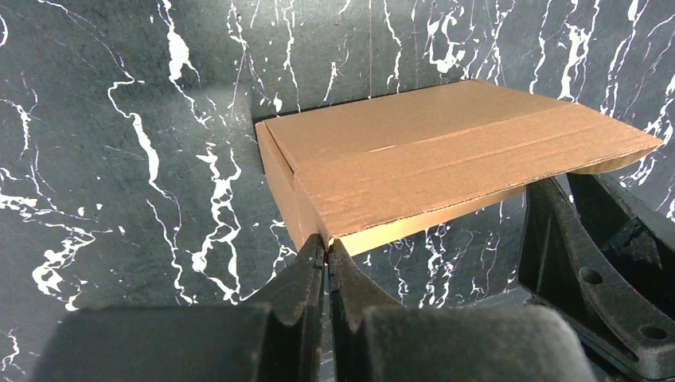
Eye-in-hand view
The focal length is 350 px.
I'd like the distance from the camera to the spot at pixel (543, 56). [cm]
28.9 cm
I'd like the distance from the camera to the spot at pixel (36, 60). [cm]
18.6 cm
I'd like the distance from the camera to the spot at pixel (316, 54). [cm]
23.1 cm
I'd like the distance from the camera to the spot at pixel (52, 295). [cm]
26.1 cm
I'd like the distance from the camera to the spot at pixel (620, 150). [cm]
16.1 cm
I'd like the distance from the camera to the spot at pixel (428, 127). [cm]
18.4 cm
